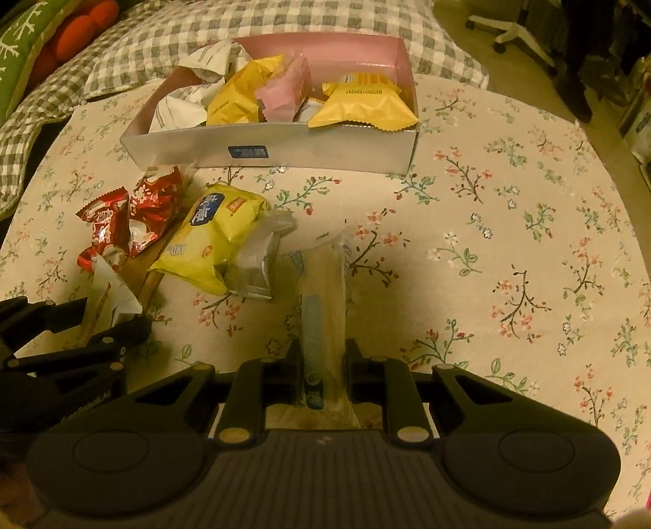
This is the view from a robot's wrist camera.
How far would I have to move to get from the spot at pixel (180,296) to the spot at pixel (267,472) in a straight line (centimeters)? 17.6 cm.
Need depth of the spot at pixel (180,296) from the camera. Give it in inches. 7.7 in.
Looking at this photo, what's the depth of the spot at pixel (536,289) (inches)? 7.2 in.
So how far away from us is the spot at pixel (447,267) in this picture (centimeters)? 19.2 cm.
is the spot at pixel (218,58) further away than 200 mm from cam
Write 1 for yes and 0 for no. 1
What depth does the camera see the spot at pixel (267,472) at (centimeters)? 4.5 cm.
